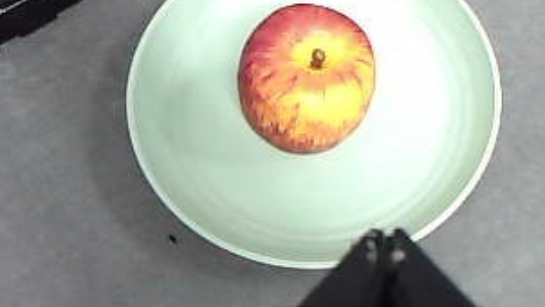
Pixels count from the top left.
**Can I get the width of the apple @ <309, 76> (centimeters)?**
Probably around 6.7 centimeters.

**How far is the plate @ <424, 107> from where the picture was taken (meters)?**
The plate @ <424, 107> sits about 0.458 meters away.

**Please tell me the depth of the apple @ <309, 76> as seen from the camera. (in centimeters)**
It's roughly 39.5 centimeters from the lens.

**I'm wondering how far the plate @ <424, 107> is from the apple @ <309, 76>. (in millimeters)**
It comes to 88 millimeters.

